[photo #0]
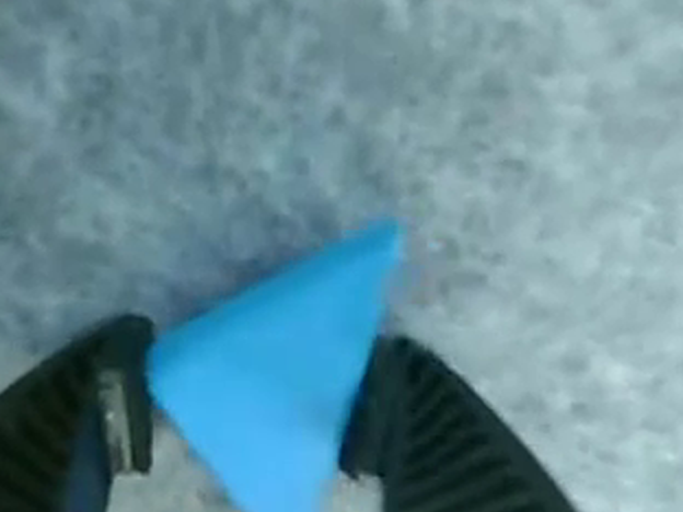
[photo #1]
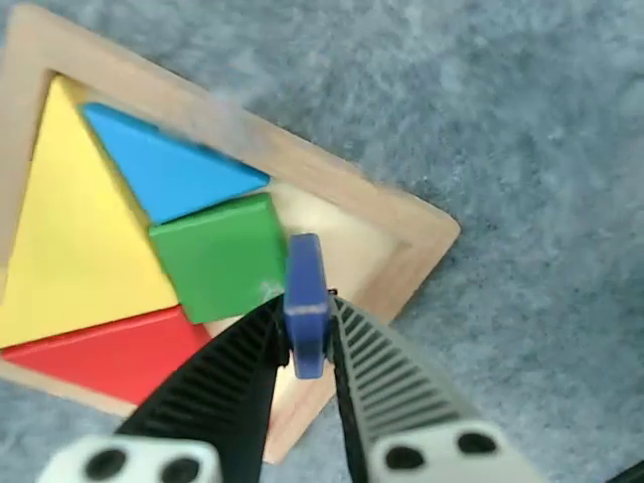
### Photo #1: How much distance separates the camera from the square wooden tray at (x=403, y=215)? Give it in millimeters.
123

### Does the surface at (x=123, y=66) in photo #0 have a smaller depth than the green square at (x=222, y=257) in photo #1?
yep

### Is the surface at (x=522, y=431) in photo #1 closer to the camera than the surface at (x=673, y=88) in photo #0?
nope

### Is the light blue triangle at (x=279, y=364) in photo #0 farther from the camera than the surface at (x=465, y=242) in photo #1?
nope

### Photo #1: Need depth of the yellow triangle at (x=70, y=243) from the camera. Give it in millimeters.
127

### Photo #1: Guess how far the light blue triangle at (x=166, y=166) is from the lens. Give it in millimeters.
115

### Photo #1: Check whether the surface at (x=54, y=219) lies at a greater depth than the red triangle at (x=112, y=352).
nope

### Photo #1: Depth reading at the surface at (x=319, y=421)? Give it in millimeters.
179

